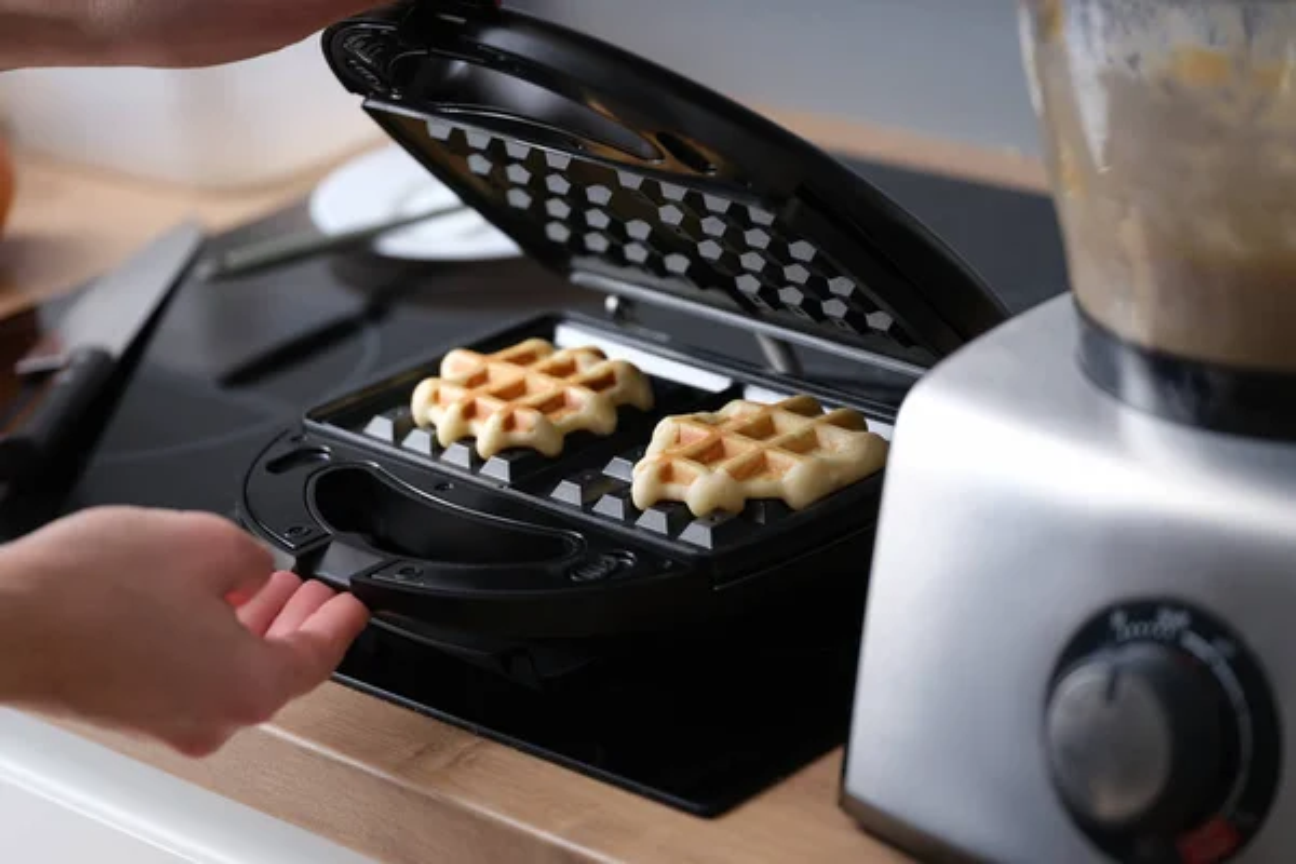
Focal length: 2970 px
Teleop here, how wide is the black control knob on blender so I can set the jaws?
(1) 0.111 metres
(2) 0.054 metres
2
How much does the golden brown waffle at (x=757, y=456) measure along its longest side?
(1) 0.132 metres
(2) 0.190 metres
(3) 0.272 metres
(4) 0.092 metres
4
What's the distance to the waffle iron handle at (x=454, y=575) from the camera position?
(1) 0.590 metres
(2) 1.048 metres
2
